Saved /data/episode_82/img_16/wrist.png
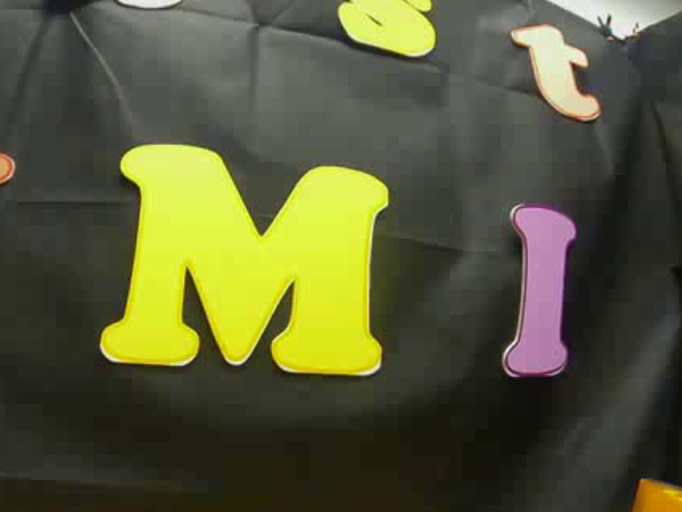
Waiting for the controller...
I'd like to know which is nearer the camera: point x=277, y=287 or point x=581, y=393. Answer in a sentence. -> Comparing point x=277, y=287 and point x=581, y=393, the smaller distance from the camera belongs to point x=277, y=287.
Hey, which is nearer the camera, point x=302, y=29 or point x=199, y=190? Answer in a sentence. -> Between point x=302, y=29 and point x=199, y=190, the one that comes first in depth is point x=199, y=190.
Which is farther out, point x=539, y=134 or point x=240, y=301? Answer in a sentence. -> Between point x=539, y=134 and point x=240, y=301, the greater distance from the camera belongs to point x=539, y=134.
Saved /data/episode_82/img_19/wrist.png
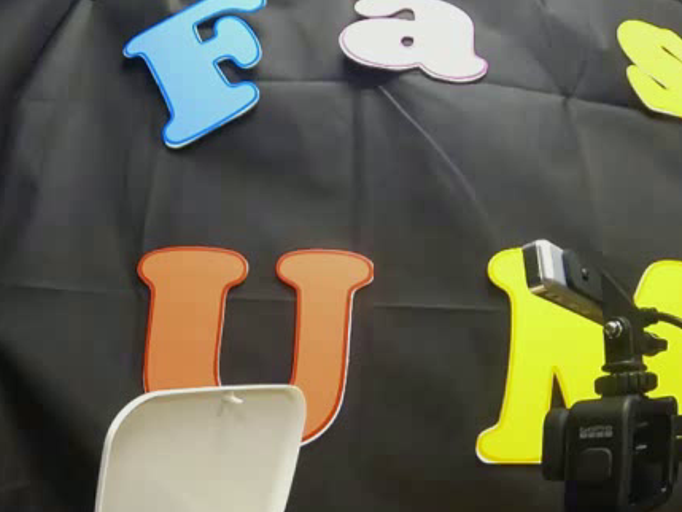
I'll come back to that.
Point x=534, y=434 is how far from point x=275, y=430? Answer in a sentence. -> The direct distance between point x=275, y=430 and point x=534, y=434 works out to 36.1 cm.
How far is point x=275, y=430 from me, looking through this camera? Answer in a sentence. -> The distance from the camera to point x=275, y=430 is 33.1 cm.
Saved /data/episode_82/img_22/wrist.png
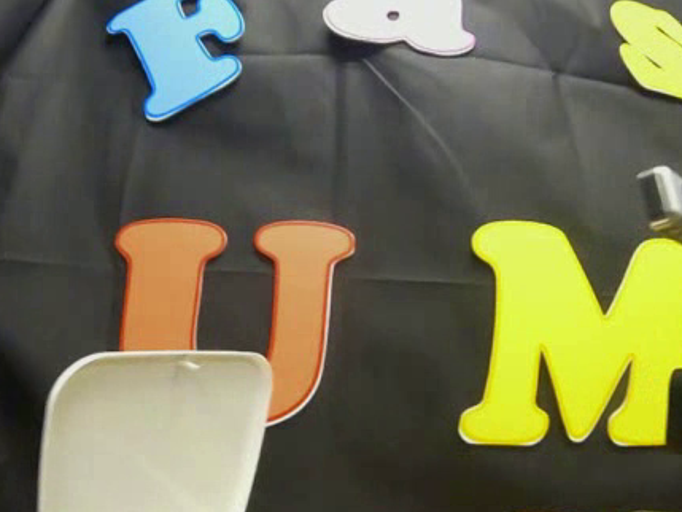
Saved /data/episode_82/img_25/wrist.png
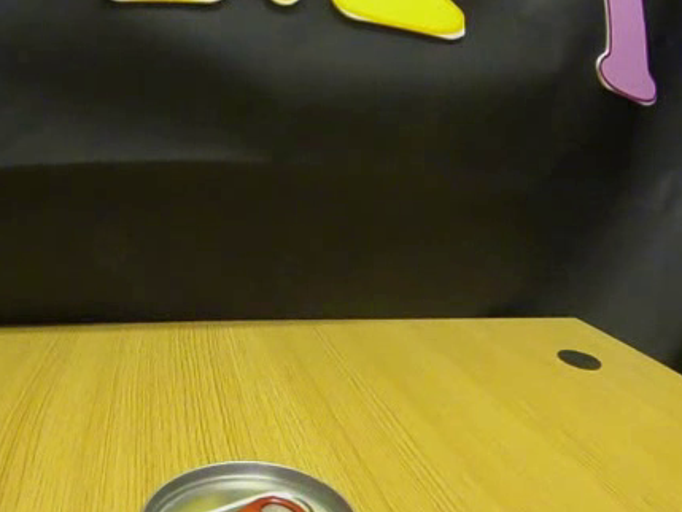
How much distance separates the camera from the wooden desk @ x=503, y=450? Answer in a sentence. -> The wooden desk @ x=503, y=450 is at a depth of 31.1 cm.
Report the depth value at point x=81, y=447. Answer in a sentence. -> From the viewpoint of this photo, point x=81, y=447 is 26.0 cm away.
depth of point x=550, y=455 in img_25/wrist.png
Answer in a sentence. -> Looking through the camera, point x=550, y=455 in img_25/wrist.png is about 30.8 cm away.
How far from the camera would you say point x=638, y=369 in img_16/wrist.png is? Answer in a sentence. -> Looking through the camera, point x=638, y=369 in img_16/wrist.png is about 73.4 cm away.
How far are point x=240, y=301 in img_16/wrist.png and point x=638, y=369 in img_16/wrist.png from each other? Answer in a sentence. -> The 3D distance between point x=240, y=301 in img_16/wrist.png and point x=638, y=369 in img_16/wrist.png comes to 65.5 cm.
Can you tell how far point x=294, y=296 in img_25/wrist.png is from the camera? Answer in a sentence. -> Point x=294, y=296 in img_25/wrist.png has a depth from the camera of 49.7 cm.
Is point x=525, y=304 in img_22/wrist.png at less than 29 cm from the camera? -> no
